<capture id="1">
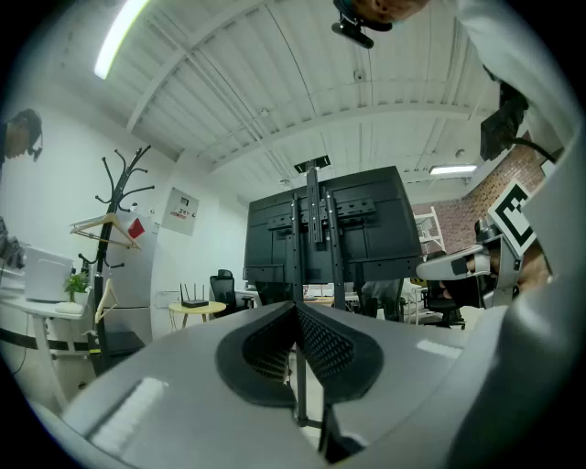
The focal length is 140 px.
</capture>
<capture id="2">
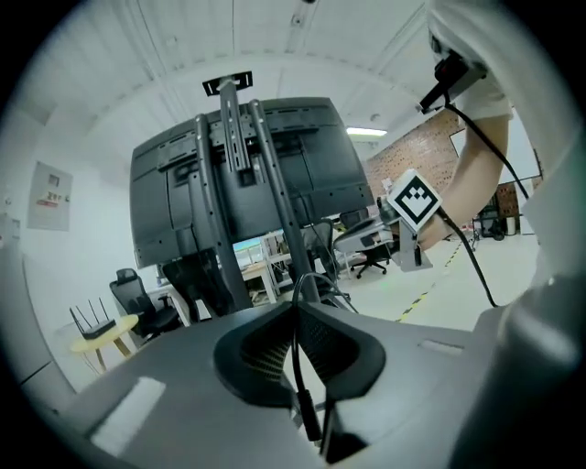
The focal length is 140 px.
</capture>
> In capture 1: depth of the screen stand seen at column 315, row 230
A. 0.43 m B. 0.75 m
B.
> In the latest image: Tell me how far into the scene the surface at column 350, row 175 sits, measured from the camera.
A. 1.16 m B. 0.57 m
B.
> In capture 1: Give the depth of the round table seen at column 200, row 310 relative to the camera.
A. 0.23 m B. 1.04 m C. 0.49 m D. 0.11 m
B.
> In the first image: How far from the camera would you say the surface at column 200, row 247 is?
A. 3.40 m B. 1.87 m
B.
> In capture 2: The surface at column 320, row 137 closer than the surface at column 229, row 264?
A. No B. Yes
A.
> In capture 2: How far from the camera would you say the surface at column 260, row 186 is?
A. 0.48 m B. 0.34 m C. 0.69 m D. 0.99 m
A.
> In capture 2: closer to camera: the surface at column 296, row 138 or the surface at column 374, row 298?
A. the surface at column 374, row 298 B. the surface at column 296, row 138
B.
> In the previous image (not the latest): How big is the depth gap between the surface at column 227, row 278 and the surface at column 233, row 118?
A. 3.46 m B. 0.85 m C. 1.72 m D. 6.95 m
B.
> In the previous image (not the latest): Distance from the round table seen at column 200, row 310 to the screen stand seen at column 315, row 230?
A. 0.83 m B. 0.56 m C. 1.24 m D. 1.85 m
C.
